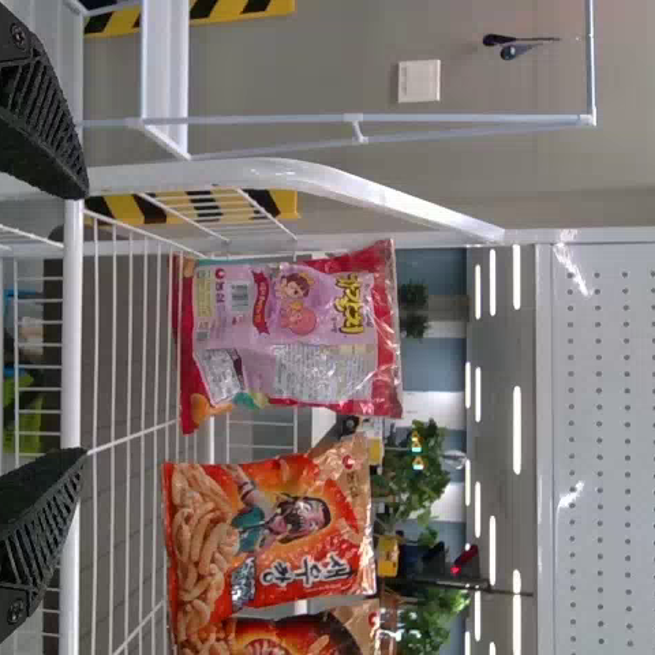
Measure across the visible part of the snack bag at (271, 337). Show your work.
Actual size ≈ 21.3 cm
Endpoints: (180, 345), (399, 328)
Size in pixels = √((399 - 180)² + (345 - 328)²) = 220 px
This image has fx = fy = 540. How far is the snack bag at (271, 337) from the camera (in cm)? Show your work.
Depth = focal length · actual size / size in pixels = 540 · 21.3 / 220 = 52.3 cm
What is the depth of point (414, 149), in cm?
154.9
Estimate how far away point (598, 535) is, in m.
0.512
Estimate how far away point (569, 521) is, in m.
0.517
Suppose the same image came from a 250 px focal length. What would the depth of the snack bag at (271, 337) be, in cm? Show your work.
Depth = focal length · actual size / size in pixels = 250 · 21.3 / 220 = 24.2 cm
